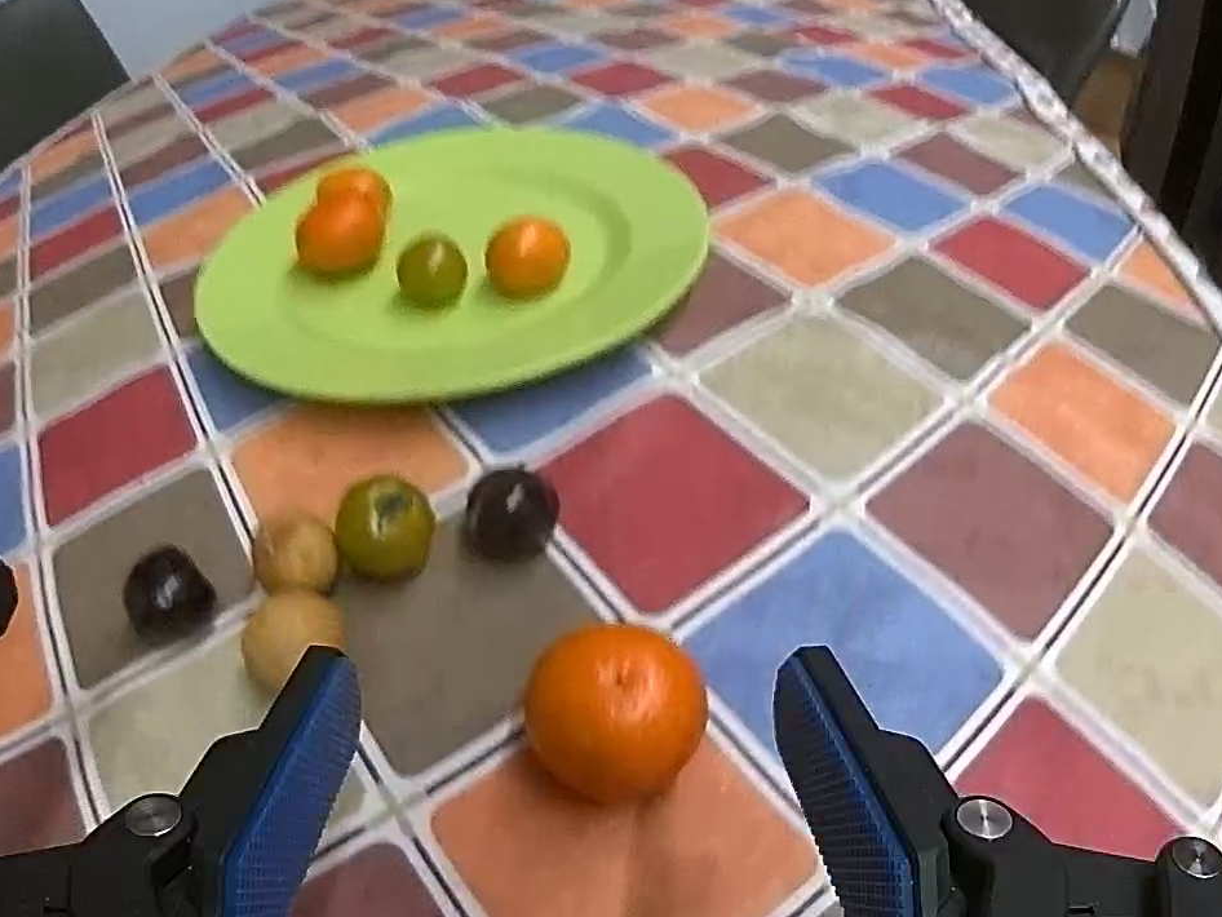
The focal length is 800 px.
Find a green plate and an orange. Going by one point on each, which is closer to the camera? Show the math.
Green plate: at (621, 275), depth ≈ 30.0 cm
Orange: at (615, 712), depth ≈ 15.5 cm
Compare the depths: 15.5 < 30.0
Closer to the camera: orange
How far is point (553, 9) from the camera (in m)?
0.683
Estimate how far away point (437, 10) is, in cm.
72.2
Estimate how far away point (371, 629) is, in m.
0.208
